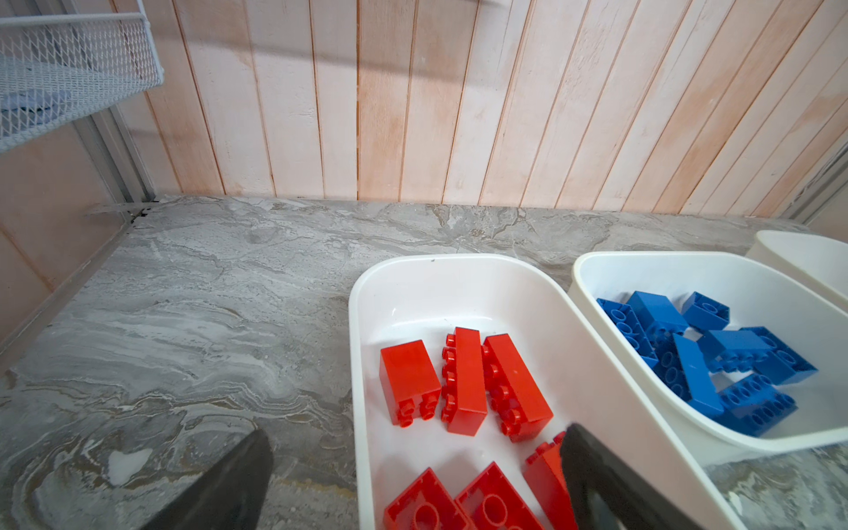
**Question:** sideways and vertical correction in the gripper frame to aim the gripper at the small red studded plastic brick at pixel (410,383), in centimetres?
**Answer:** 0.1 left, then 5.8 down

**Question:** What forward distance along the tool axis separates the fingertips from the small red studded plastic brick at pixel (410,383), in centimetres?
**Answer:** 8.1

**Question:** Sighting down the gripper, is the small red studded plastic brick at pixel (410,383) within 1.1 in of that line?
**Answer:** Nope.

